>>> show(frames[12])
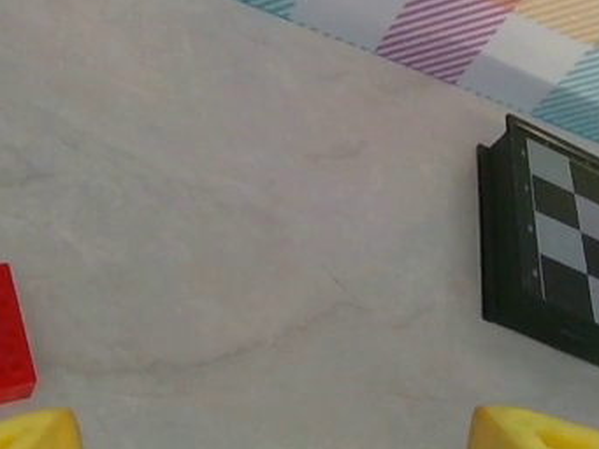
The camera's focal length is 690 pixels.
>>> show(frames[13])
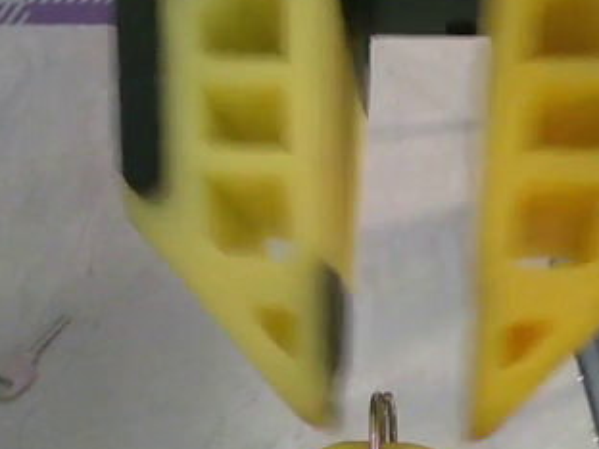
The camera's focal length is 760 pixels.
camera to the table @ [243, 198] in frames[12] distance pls 0.450 m.
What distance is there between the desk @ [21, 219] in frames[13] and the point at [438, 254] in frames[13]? Around 0.239 m, point to point.
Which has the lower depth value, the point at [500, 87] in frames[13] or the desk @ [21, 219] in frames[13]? The point at [500, 87] in frames[13].
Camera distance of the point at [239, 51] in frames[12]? It's about 0.534 m away.
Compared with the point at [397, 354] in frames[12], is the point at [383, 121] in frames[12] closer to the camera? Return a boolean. false
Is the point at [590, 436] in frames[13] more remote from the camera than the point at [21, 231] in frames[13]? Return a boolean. false
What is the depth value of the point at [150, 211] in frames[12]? The depth is 0.413 m.
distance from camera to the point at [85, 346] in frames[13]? It's 0.370 m away.
